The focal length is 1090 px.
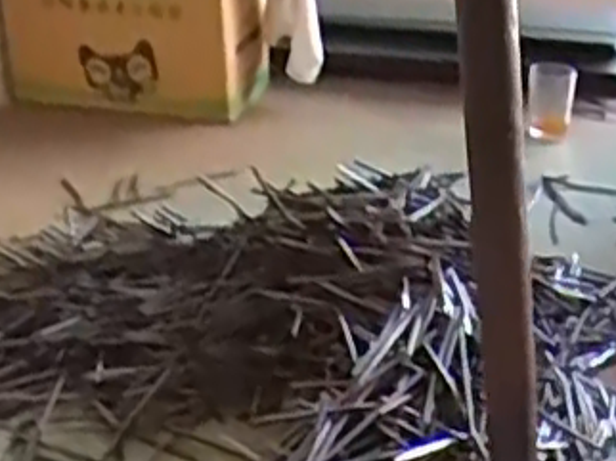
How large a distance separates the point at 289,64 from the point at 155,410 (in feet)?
2.748

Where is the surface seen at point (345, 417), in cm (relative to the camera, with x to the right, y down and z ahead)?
(2.2, 11.3, 64.8)

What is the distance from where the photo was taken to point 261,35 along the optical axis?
153.6cm

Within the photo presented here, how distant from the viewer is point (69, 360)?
0.839 meters

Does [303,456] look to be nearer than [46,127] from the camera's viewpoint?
Yes

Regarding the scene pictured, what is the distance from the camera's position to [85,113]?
4.904 ft

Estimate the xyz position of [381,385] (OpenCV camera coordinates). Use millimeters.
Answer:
(47, 99, 687)

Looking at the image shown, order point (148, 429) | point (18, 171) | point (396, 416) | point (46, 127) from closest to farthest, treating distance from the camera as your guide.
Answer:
1. point (396, 416)
2. point (148, 429)
3. point (18, 171)
4. point (46, 127)

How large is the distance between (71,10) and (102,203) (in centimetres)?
36.1

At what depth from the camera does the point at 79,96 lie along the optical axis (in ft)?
4.884

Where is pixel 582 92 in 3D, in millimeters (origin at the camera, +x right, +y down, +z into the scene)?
(378, -190, 1493)

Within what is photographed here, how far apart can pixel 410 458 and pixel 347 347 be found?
12.5cm

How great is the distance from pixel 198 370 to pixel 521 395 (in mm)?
627

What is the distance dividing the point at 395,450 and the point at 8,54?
3.390ft

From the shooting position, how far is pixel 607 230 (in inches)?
42.79

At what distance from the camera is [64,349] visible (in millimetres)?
843

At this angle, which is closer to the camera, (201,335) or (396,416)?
(396,416)

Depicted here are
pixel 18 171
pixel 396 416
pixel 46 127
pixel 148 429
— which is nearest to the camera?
pixel 396 416

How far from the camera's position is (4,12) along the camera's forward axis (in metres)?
1.470

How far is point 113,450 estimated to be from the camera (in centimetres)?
76.6

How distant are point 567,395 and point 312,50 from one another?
2.657ft

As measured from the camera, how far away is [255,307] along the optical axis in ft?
2.711

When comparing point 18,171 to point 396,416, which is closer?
point 396,416
